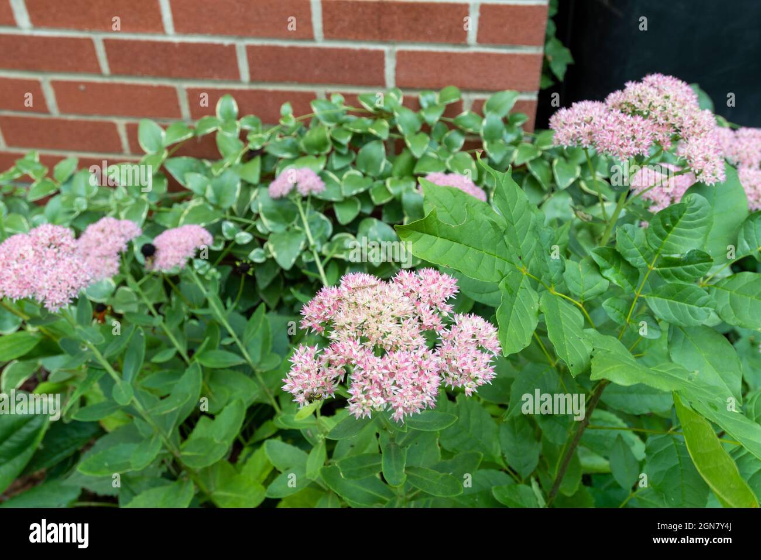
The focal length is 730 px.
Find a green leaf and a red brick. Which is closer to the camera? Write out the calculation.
Green leaf: pixel (459, 246), depth ≈ 43.0 cm
Red brick: pixel (468, 70), depth ≈ 88.9 cm
Comparison: 43.0 < 88.9
Answer: green leaf
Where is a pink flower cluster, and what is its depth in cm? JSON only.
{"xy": [391, 344], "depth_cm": 46.1}
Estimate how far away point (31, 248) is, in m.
0.62
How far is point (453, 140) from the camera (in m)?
0.90
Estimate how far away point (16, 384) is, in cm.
82.3
